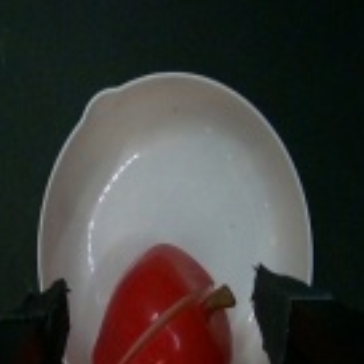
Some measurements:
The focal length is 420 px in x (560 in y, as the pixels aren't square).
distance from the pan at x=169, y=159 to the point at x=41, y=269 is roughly 68mm
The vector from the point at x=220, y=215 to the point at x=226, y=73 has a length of 53mm.
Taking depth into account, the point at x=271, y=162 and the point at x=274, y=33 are 57mm apart.
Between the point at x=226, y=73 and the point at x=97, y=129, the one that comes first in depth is the point at x=97, y=129.
